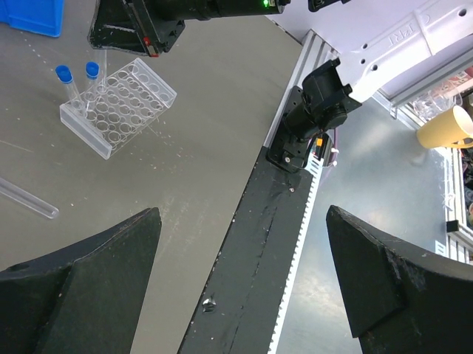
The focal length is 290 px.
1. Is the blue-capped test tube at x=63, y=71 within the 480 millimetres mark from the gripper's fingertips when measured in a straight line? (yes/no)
Yes.
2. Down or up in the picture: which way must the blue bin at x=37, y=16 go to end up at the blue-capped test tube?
down
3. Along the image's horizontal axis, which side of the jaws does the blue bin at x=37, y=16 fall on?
left
